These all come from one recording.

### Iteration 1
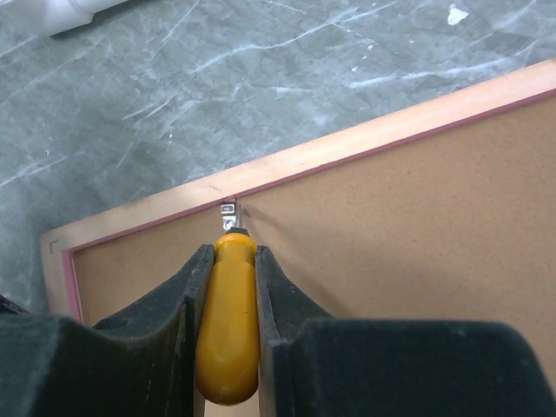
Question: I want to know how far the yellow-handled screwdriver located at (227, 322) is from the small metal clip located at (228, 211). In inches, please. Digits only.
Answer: 4.6

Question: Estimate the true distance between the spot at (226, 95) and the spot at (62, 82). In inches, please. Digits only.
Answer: 5.1

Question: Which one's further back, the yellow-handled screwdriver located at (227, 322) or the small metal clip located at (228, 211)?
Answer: small metal clip

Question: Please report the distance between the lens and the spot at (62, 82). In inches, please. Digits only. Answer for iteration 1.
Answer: 10.3

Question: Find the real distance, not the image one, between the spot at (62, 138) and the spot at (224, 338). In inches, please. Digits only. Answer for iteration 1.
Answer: 9.0


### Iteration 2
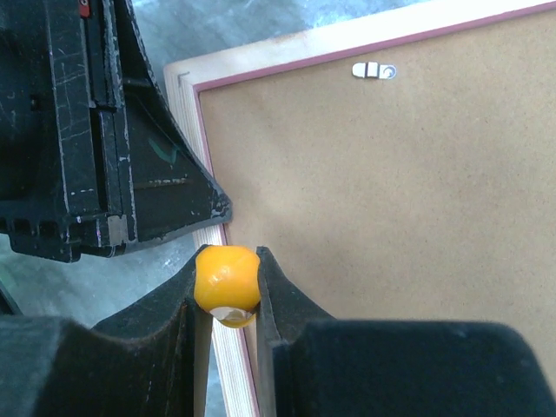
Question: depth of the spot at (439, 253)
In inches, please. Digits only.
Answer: 8.0


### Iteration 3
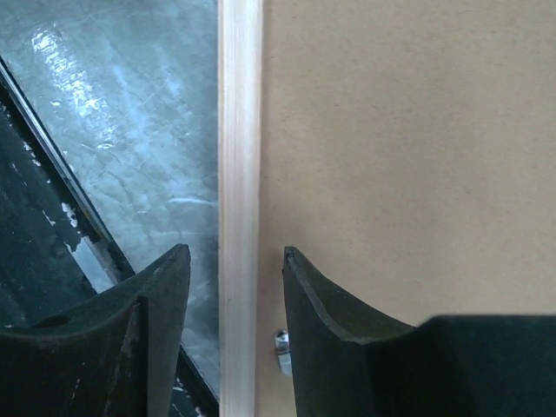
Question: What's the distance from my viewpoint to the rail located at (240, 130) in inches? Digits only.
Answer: 5.5


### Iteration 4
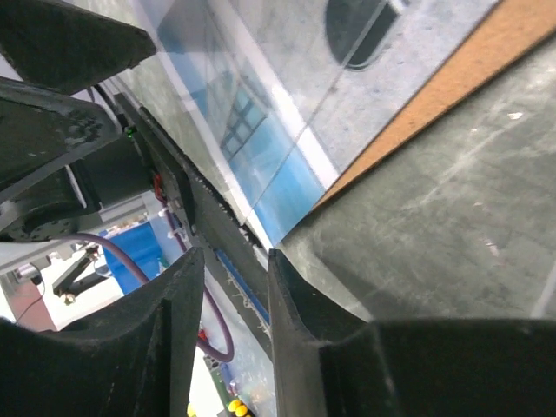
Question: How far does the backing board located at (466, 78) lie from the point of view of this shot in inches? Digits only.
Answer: 2.5

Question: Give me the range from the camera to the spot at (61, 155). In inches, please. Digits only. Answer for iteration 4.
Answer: 5.0

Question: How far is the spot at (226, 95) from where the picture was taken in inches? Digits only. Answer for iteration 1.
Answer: 9.3

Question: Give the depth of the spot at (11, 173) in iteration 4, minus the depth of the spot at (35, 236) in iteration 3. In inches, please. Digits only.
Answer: -0.9

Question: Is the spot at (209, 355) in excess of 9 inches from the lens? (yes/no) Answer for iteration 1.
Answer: No

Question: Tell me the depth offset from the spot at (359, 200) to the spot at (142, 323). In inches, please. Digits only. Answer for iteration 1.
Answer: -5.1

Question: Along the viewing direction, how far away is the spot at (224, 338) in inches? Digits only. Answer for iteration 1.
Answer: 3.7

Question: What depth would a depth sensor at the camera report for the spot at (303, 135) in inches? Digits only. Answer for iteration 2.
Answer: 8.2

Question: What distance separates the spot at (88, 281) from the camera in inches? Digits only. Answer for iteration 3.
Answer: 6.4

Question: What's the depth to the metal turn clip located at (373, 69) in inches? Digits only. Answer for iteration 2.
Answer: 8.0

